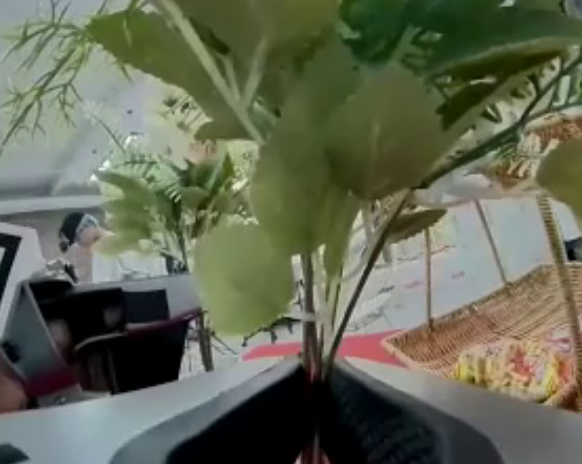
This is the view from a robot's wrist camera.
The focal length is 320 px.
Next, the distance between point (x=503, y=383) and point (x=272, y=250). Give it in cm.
21.3cm
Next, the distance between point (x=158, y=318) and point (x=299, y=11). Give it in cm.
18.2cm
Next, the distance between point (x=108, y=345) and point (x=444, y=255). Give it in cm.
297.4cm
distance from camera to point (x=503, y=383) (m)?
0.191m
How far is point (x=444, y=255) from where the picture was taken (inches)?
107.3in
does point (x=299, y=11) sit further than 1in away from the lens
Yes
